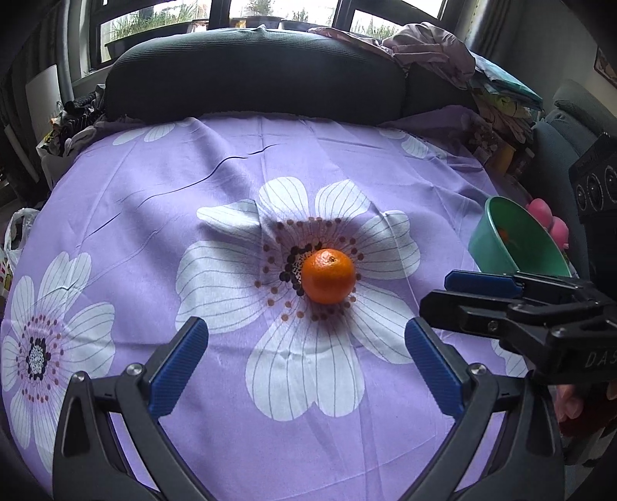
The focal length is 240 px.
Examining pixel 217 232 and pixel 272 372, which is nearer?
pixel 272 372

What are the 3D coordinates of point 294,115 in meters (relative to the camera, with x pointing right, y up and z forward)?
(-0.033, 0.289, 0.440)

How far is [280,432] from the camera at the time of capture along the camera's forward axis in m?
0.117

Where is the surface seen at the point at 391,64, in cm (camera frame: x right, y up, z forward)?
(20.7, 47.7, 43.3)

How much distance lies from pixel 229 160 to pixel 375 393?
29.7 cm

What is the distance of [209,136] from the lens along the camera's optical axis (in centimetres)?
31.0

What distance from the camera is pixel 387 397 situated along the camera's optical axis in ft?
0.495

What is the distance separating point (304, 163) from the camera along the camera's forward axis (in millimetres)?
311

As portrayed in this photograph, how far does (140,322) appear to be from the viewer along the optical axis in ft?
0.469

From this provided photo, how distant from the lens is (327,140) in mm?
381

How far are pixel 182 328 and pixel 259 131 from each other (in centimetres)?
36.6

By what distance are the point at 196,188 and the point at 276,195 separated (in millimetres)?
106

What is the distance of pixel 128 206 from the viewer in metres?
0.213

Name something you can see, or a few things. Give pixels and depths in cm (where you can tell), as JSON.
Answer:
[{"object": "plastic bag", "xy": [16, 231]}, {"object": "mandarin orange", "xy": [328, 276], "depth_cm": 17.7}, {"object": "dark cushion", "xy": [255, 85], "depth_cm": 39.9}, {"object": "green bowl", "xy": [498, 235], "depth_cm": 18.8}, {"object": "purple cloth", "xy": [154, 185], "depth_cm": 24.3}]

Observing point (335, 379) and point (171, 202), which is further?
point (171, 202)

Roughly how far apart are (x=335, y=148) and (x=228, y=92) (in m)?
0.270

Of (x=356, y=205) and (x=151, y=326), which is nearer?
(x=151, y=326)

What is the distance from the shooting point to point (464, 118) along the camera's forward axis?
485mm
